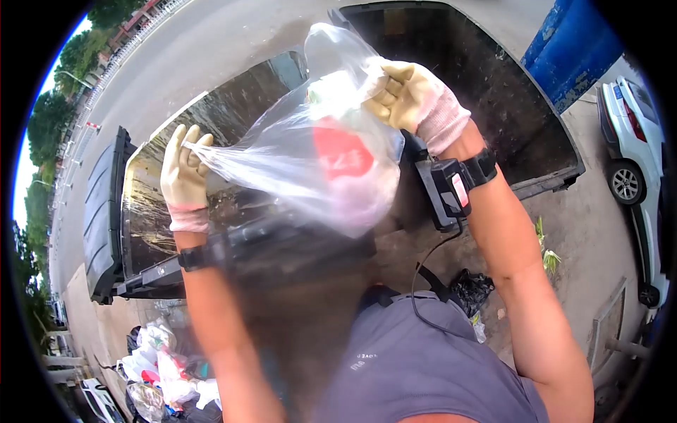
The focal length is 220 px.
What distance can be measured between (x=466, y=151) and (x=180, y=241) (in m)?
0.408

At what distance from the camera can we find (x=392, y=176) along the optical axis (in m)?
0.401

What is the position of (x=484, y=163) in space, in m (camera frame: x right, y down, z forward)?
(0.162, -0.071, 0.208)

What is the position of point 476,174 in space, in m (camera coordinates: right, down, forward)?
(0.154, -0.059, 0.219)

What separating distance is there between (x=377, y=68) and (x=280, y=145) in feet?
0.616

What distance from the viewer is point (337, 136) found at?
1.032ft

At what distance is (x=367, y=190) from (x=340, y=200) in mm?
50

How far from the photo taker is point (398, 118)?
265mm

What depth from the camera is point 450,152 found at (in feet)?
0.737

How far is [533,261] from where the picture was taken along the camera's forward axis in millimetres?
207

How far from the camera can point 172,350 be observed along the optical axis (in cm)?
74.8

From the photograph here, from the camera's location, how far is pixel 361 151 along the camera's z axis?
0.348 m

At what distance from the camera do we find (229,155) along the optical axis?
30.0cm

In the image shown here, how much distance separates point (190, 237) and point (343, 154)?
27.7 cm

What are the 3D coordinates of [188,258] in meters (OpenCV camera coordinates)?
(-0.235, 0.049, 0.259)

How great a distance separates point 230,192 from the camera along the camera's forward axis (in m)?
1.517

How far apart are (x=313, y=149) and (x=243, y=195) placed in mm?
1412
